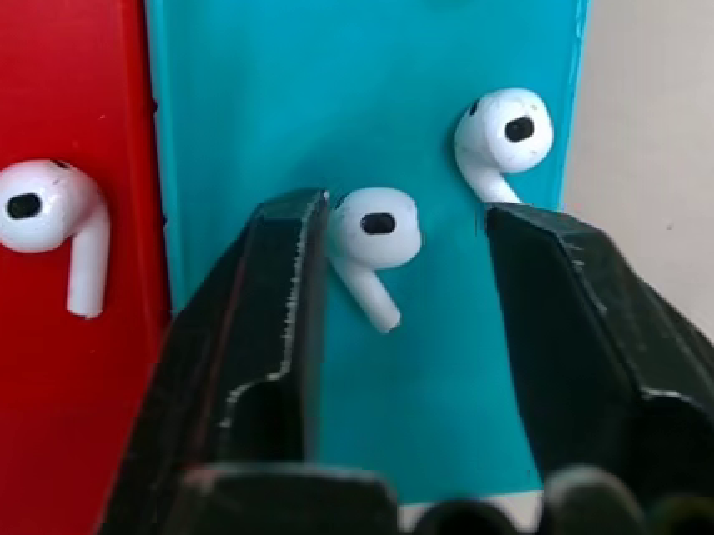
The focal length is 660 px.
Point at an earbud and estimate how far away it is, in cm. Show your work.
Position in the image: (42, 202)
Edges: (3, 170), (106, 270)
Span in pixels = √((106 - 3)² + (270 - 170)²) = 144 px
Physical span ≈ 2.3 cm
Distance from the camera = focal length × physical span / span in pixels = 660 × 2.3 / 144 = 10.5 cm
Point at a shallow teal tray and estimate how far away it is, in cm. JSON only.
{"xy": [321, 59], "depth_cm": 11.0}
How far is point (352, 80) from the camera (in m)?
0.112
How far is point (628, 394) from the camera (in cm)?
6.1
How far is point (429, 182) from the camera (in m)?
0.119
